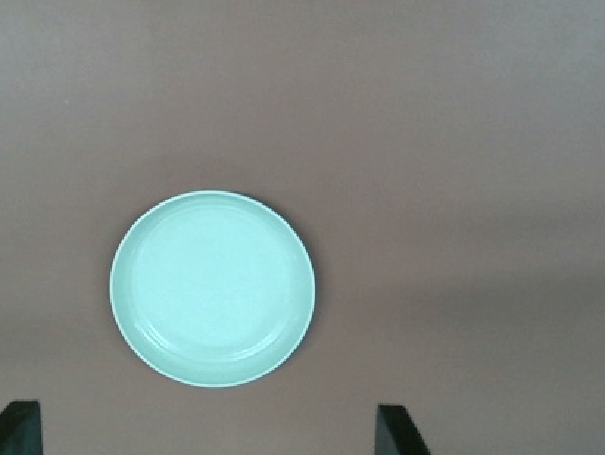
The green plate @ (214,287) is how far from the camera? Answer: 0.565 m.
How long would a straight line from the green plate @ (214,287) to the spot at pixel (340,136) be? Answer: 0.193 m.
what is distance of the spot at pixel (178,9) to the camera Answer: 0.511 m.
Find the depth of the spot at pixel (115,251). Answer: 0.558 m.
